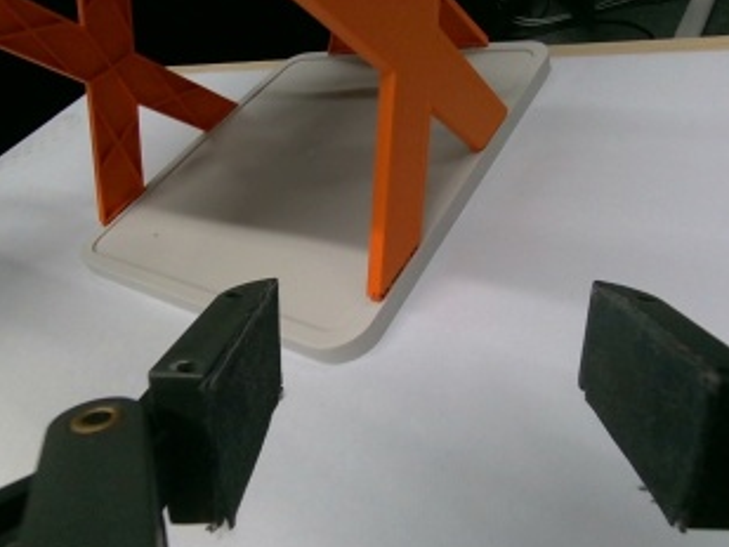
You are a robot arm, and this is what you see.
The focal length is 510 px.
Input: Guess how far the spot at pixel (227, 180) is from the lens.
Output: About 35.4 cm.
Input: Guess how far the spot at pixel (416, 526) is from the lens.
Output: About 17.0 cm.
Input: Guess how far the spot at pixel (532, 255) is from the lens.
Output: About 23.2 cm.
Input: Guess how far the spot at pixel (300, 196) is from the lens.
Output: About 30.8 cm.
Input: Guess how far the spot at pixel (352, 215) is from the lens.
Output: About 27.9 cm.
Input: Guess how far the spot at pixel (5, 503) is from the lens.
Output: About 6.1 cm.
